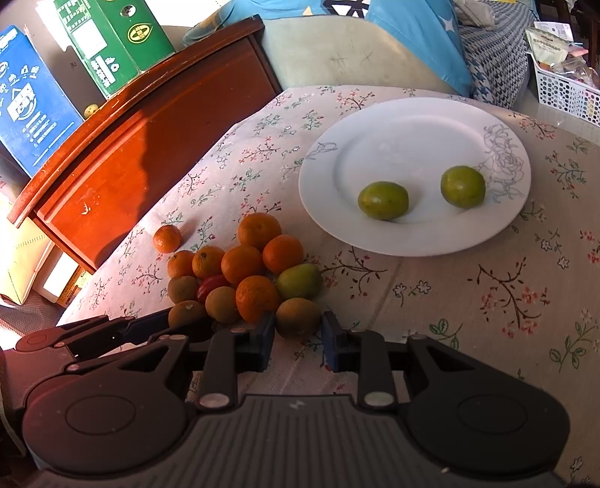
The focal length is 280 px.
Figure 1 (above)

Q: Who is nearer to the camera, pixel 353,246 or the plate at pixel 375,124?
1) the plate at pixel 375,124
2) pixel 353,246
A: 2
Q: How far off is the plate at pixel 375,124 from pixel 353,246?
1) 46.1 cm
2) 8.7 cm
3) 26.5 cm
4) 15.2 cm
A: 4
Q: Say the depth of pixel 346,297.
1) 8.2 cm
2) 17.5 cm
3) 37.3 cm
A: 2
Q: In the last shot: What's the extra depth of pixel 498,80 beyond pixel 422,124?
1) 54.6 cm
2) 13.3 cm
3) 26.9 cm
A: 2
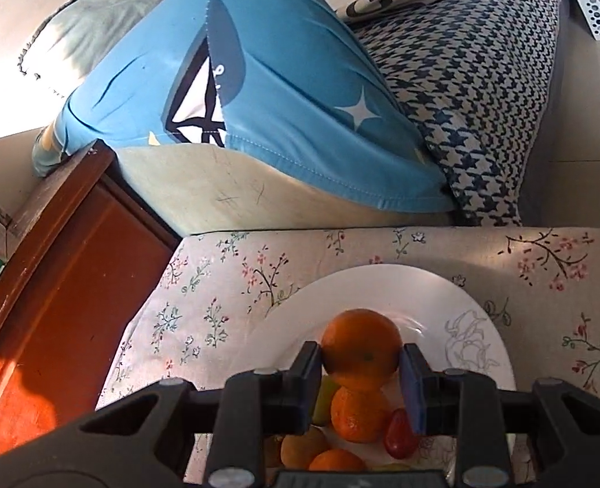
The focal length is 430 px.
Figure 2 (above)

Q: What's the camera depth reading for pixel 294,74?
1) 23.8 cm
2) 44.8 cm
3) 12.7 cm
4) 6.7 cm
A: 1
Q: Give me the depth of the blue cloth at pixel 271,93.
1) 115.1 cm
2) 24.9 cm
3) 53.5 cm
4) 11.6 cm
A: 2
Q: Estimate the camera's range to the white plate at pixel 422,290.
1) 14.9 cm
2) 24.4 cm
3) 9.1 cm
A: 2
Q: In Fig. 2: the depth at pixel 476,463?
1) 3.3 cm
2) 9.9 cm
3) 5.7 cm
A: 3
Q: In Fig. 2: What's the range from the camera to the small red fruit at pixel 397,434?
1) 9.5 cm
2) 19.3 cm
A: 2
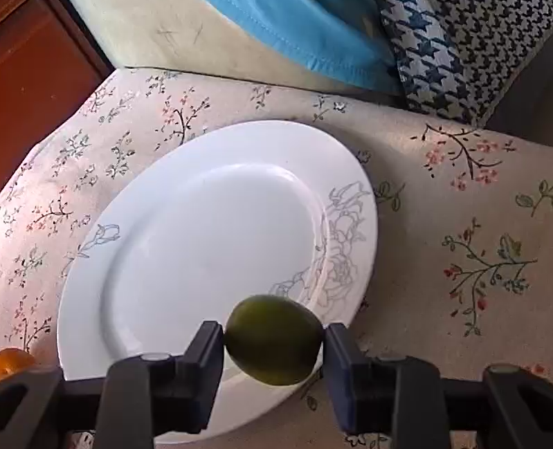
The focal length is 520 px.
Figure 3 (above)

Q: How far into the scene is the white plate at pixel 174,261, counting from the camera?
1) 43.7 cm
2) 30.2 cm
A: 2
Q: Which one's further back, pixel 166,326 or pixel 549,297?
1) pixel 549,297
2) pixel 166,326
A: 2
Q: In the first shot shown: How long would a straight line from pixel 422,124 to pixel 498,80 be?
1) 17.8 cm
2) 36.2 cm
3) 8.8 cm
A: 2
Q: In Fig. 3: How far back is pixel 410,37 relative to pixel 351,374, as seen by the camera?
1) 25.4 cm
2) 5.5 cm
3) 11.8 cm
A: 1
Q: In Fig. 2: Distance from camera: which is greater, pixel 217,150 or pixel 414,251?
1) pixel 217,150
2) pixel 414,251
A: 1
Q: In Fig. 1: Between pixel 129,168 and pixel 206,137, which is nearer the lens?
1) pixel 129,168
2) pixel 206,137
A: 1
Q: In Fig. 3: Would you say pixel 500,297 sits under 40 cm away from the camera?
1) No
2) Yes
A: 2
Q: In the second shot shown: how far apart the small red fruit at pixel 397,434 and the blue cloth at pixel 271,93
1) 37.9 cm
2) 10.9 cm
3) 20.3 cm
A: 3
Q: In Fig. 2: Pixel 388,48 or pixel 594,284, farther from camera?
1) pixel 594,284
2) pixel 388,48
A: 2
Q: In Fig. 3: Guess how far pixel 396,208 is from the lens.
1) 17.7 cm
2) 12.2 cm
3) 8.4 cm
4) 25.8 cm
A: 4
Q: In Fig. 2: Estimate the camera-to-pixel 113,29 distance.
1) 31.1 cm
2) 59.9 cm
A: 2
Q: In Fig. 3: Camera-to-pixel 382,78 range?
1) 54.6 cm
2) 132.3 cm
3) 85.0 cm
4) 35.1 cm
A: 4
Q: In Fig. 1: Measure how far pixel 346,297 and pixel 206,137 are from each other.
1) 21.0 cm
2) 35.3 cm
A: 2
